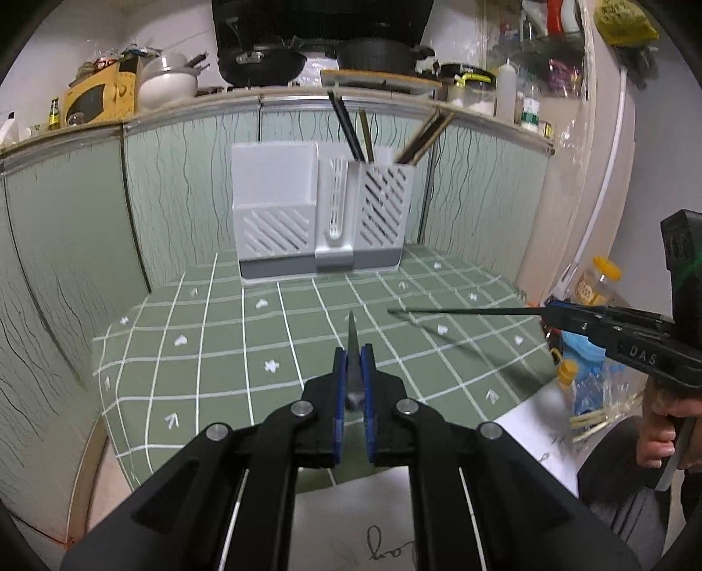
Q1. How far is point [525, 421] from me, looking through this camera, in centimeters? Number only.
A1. 19.6

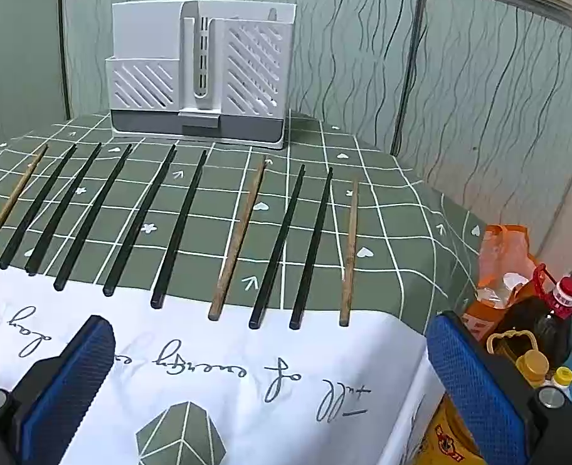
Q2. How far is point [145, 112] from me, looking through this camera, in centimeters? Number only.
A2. 46.4

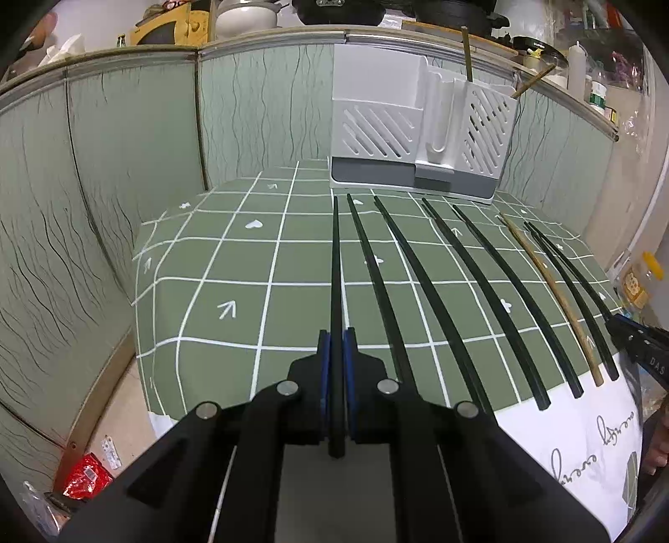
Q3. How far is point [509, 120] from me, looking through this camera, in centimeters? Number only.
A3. 22.9

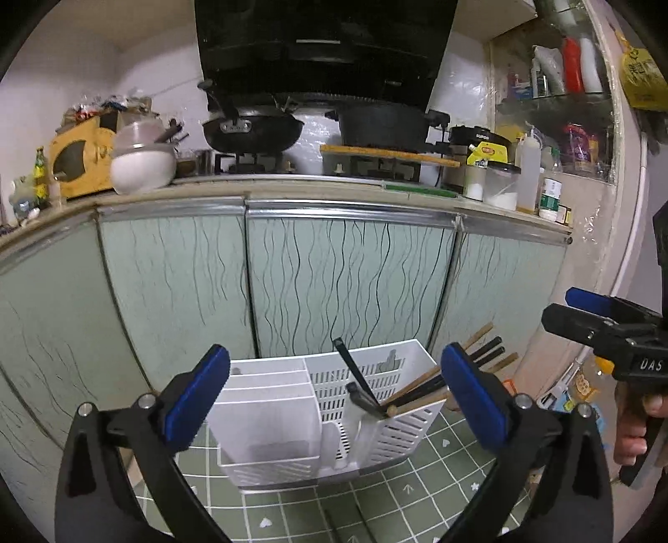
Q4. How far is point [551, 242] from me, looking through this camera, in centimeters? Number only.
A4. 52.3

